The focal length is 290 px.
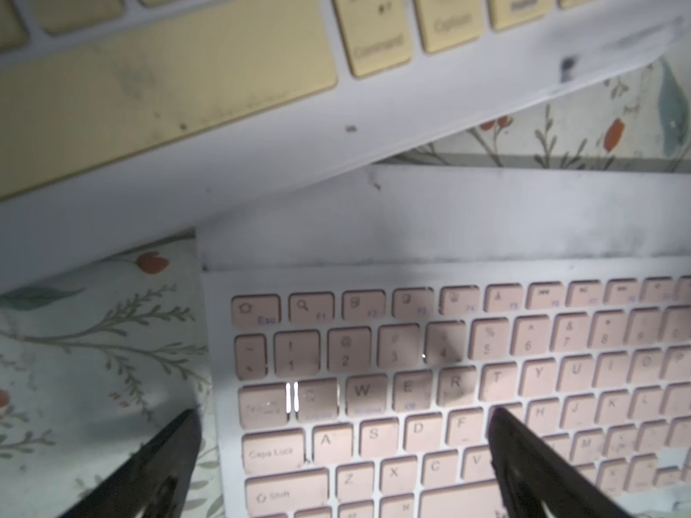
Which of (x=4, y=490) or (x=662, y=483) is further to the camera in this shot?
(x=662, y=483)

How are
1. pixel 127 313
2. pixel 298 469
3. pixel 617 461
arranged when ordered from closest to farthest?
pixel 127 313
pixel 298 469
pixel 617 461

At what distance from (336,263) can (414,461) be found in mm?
81

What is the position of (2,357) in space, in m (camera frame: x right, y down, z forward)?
(-0.099, 0.027, 0.082)

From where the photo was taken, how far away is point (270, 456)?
4.05 inches

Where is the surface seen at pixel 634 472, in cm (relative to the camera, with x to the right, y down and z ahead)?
(14.0, 9.7, 14.3)

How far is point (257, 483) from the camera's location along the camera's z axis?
10.4cm

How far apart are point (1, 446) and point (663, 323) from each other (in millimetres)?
239

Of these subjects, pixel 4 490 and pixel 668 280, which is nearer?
pixel 4 490

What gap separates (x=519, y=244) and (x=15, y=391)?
0.542 ft

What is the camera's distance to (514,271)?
10.4cm

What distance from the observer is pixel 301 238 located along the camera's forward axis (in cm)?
9.0

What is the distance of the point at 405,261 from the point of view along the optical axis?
0.319 feet

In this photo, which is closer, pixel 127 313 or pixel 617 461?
pixel 127 313

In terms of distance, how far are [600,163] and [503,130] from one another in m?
0.04

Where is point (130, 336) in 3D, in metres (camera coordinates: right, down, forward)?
(-0.065, 0.022, 0.087)

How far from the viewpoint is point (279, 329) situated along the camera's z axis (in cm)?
9.5

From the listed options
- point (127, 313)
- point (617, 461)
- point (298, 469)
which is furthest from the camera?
point (617, 461)

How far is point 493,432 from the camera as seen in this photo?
0.09m

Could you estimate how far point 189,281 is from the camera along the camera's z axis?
0.09m

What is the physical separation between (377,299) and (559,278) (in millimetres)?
68

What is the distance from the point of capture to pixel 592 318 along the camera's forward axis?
11.4cm

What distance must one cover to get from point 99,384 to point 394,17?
0.404 feet
